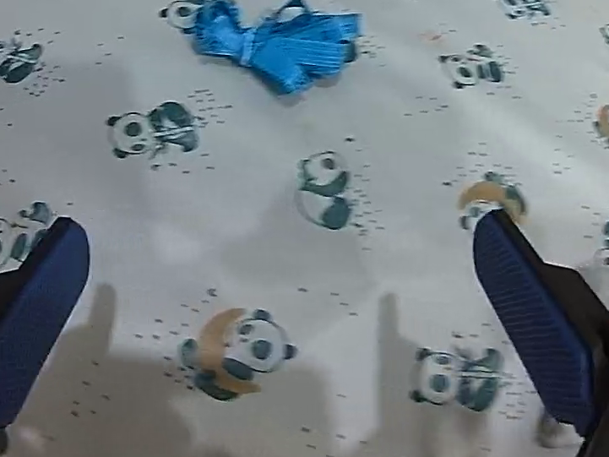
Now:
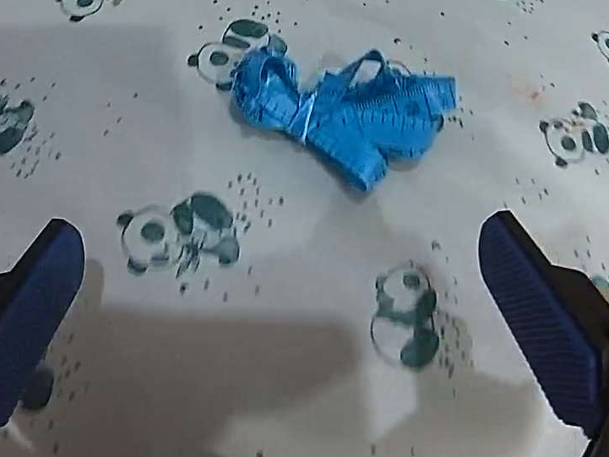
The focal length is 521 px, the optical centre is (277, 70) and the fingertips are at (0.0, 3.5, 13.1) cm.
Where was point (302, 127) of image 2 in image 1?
[244, 53]
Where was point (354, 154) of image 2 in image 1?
[282, 68]
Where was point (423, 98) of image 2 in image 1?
[333, 28]
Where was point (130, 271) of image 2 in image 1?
[116, 156]
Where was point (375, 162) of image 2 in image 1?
[297, 74]
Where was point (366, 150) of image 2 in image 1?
[290, 65]
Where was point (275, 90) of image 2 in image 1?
[224, 26]
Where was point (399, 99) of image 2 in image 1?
[315, 29]
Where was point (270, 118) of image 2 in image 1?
[221, 47]
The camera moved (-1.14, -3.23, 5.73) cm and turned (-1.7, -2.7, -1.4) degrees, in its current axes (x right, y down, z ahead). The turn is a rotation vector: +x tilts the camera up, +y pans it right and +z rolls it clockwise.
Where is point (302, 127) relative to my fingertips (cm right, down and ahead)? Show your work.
Same point in image 1: (244, 53)
Lens distortion: small
Without the rotation = (244, 53) rotated by (1.7, 2.7, 1.4) degrees = (269, 37)
Parallax in y = 37 - 127 = -90 px
Pixels from centre = 37 - 70 = -33 px
Depth = (focal length * move down - pixels from centre * move ahead) / parallax = (521 * (-3.23) - (-33) * 5.73) / (-90) = (-1682.83 - (-189.09)) / (-90) = -1493.74 / (-90) = 16.6 cm
Right of the camera = (x - centre x) * depth / focal length = (302 - 277) * 16.6 / 521 = 0.8 cm
Down from the camera = (y - centre y) * depth / focal length = (127 - 70) * 16.6 / 521 = 1.8 cm
Offset = (right, down, depth) - fingertips = (0.8, 1.8, 16.6) - (0.0, 3.5, 13.1) = (0.8, -1.7, 3.5) cm
Between the fingers? no
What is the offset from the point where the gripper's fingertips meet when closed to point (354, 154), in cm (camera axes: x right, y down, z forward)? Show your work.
Same point in image 1: (282, 68)
Lens distortion: small
Without the rotation = (282, 68) rotated by (1.7, 2.7, 1.4) degrees = (307, 53)
Parallax in y = 53 - 154 = -101 px
Pixels from centre = 53 - 70 = -17 px
Depth = (focal length * move down - pixels from centre * move ahead) / parallax = (521 * (-3.23) - (-17) * 5.73) / (-101) = (-1682.83 - (-97.41)) / (-101) = -1585.42 / (-101) = 15.7 cm
Right of the camera = (x - centre x) * depth / focal length = (354 - 277) * 15.7 / 521 = 2.3 cm
Down from the camera = (y - centre y) * depth / focal length = (154 - 70) * 15.7 / 521 = 2.5 cm
Offset = (right, down, depth) - fingertips = (2.3, 2.5, 15.7) - (0.0, 3.5, 13.1) = (2.3, -1.0, 2.6) cm
Between the fingers? no
